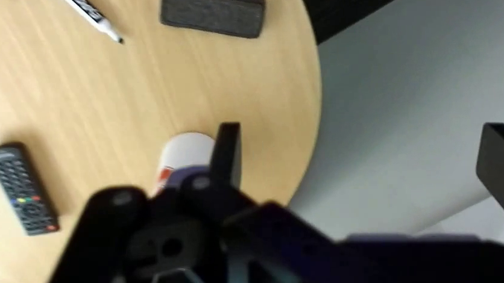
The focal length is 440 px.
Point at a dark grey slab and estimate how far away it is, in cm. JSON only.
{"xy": [213, 11], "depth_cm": 53.8}
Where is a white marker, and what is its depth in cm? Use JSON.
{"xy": [80, 3], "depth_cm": 53.1}
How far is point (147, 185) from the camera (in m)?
0.684
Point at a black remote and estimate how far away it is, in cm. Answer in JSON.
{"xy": [23, 189], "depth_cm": 63.8}
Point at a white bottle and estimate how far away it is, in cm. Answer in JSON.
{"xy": [187, 149], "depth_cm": 60.9}
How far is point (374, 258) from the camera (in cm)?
9.1
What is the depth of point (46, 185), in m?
0.668
